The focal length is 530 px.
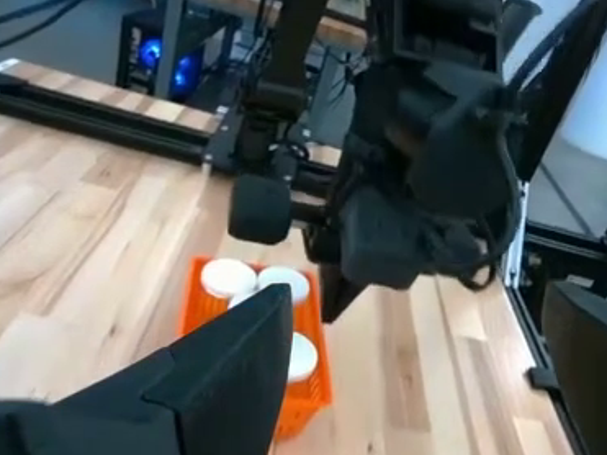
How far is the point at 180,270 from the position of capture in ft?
1.822

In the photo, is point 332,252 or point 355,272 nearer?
point 355,272

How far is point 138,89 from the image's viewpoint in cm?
274.1

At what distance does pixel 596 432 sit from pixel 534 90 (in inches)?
27.35

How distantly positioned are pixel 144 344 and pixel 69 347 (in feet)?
0.181

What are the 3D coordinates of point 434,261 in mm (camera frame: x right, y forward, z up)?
(80, 315, -20)

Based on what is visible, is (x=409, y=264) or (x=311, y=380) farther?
(x=311, y=380)

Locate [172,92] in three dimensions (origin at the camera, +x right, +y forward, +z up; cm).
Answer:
(-57.7, 246.3, 60.8)

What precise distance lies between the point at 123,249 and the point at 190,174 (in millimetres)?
192

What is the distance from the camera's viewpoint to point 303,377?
393mm

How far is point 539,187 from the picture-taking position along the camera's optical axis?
3968 millimetres

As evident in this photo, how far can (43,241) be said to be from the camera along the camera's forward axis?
544 mm

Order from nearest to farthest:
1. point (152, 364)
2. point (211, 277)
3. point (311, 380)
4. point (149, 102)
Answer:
point (152, 364), point (311, 380), point (211, 277), point (149, 102)

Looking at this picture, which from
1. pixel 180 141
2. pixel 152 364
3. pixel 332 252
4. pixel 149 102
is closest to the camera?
pixel 152 364

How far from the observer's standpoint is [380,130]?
322 millimetres

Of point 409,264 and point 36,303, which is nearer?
point 409,264

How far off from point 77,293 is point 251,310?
0.446 meters

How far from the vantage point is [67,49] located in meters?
3.519

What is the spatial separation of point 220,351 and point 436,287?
1.964ft

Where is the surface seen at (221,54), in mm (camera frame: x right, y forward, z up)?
(-471, 3190, 1020)

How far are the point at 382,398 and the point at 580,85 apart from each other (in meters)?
0.501

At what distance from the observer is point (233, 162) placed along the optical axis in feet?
2.412

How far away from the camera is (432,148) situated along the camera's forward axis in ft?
0.834
